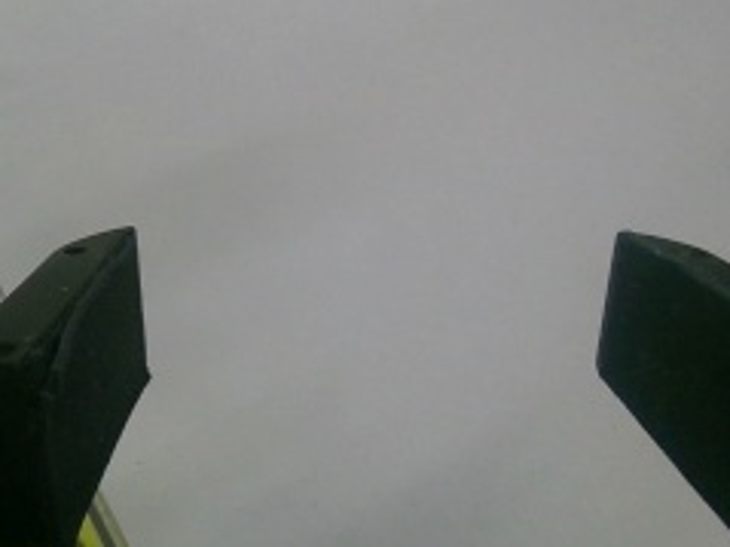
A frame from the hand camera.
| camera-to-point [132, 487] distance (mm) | 185 |
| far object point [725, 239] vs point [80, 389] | point [725, 239] |
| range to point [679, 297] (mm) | 93 |
